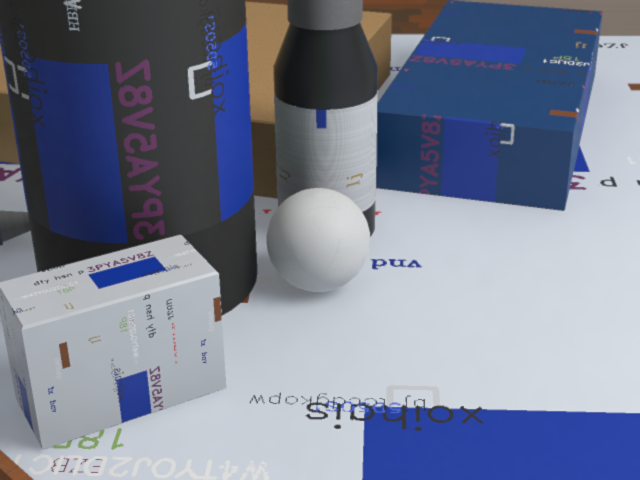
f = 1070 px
Prompt: Please compute the straight-line distance between the bottle @ (x=326, y=104) and the spot at (x=449, y=29). Measure in centimeters. A rough figure will do.
Response: It's about 19 cm.

Prompt: Work out how far the box @ (x=113, y=338) is from the ball @ (x=318, y=240). Measure in centimeters. A rough figure will do.
Response: Best guess: 10 cm.

Prompt: What's the length of the vector from the spot at (x=170, y=226) to the spot at (x=56, y=125)? Measure in centimeters. A rough figure will do.
Response: Approximately 5 cm.

Prompt: Distance of the bottle @ (x=326, y=104) from the lens? Measure in centimeters. A rough figure will do.
Response: I'd estimate 42 cm.

Prompt: Tell me the distance from the viewpoint to the box @ (x=113, y=338). Measure in centimeters. A rough figure will do.
Response: It's about 34 cm away.

